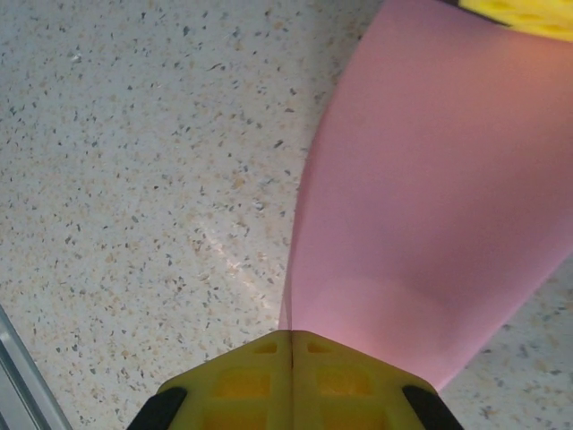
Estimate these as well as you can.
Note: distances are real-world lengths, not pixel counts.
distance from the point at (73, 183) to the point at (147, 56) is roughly eight centimetres
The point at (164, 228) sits seventeen centimetres from the camera.
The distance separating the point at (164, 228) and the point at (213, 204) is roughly three centimetres.
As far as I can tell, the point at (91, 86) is eighteen centimetres from the camera.
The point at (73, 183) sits nineteen centimetres from the camera.
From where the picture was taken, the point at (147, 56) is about seventeen centimetres away.
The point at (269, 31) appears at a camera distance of fifteen centimetres.
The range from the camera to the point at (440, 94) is twelve centimetres.
